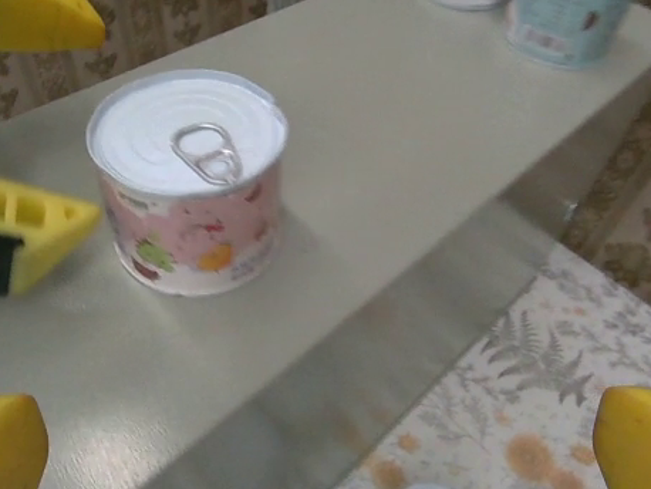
[request] How far off is pixel (395,77) from whoever took this picture (centimeters)?
[reply] 34.6
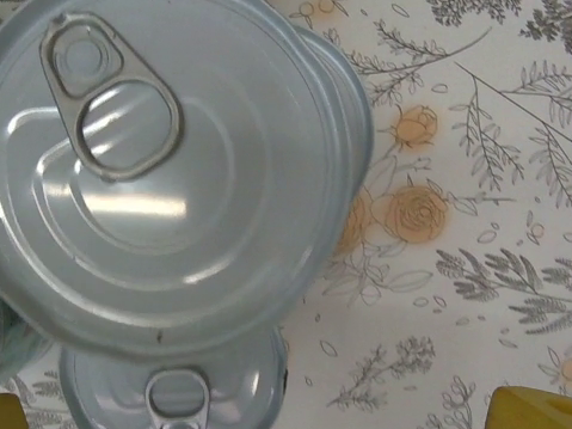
[request] How far off is pixel (226,322) from whoever took this picture (centimeters)?
[reply] 8.7
